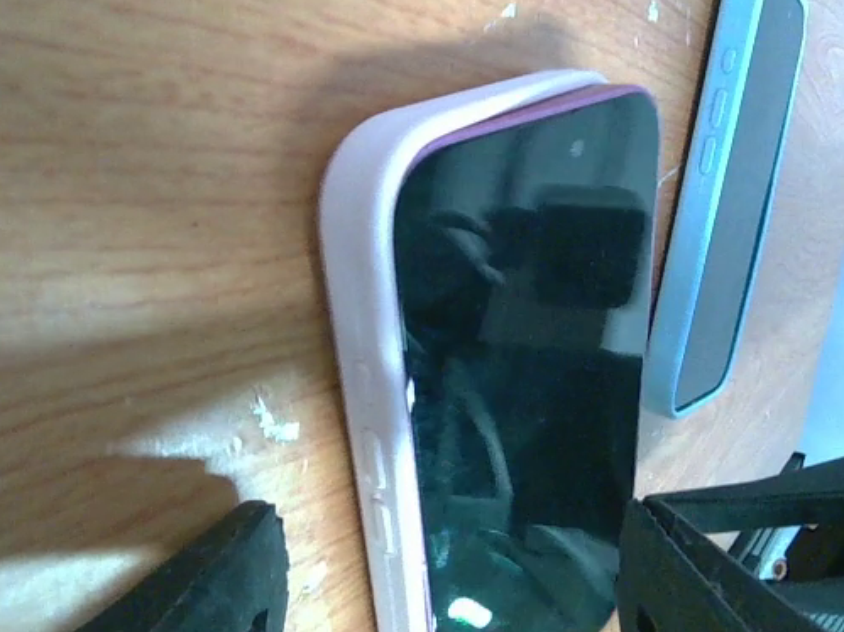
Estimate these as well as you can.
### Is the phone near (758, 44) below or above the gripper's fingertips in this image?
above

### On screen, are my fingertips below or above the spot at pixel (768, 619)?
above

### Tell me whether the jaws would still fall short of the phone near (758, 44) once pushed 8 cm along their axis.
yes

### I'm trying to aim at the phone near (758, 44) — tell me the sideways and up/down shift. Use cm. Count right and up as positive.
(9.3, 5.8)

